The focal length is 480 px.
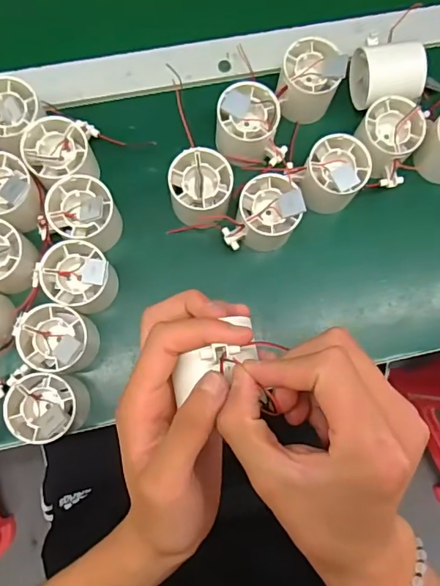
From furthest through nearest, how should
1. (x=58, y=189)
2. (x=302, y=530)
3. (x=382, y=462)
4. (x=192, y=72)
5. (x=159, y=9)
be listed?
(x=159, y=9), (x=192, y=72), (x=58, y=189), (x=302, y=530), (x=382, y=462)

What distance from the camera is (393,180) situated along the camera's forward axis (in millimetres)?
446

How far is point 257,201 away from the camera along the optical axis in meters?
0.418

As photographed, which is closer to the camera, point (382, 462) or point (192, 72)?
point (382, 462)

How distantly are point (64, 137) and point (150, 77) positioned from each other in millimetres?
113

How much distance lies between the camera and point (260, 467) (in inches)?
9.26

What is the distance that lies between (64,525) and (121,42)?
904 millimetres

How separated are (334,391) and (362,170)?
10.55 inches

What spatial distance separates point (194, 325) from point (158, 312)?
0.167ft

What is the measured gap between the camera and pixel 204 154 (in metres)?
0.417

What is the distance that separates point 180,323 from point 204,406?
0.045 metres

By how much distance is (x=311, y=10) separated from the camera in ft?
3.194

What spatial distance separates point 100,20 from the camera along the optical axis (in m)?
0.987

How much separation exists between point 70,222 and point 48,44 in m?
0.720

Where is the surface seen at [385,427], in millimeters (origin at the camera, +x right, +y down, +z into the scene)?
(73, 60, 209)

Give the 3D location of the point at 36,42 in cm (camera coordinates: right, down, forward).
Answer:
(-34.5, -46.9, 94.6)

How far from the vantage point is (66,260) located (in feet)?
1.312

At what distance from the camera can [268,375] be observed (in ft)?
0.778

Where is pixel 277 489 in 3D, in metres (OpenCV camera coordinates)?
(0.028, 0.097, 0.233)

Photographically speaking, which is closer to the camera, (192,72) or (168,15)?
(192,72)

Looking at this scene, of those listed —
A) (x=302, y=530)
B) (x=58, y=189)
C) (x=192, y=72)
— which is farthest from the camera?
(x=192, y=72)

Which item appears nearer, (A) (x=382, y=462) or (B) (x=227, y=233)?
(A) (x=382, y=462)

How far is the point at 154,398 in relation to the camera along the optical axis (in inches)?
10.46
